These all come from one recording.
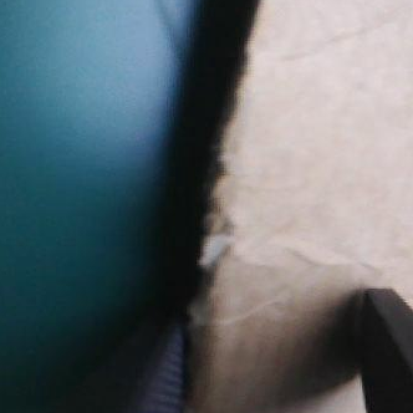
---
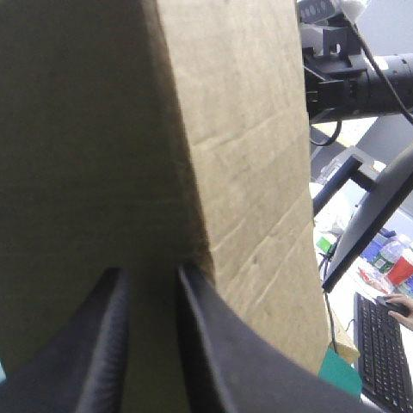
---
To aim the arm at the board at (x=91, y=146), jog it 1.7 cm left and 4.0 cm up.
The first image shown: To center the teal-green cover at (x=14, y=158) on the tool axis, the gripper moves 3.9 cm left and 4.3 cm up.
